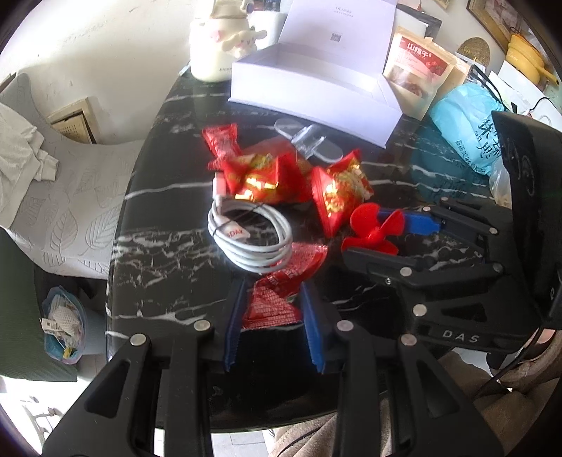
black marble table pixel: (169, 281)
pixel of the open white box: (316, 91)
distance from camera to the red candy at pixel (221, 141): 7.4 inches
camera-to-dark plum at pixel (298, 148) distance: Not in frame
the spot at (172, 156) camera range: 7.2 inches
camera depth of the spot at (283, 74): 8.0 inches
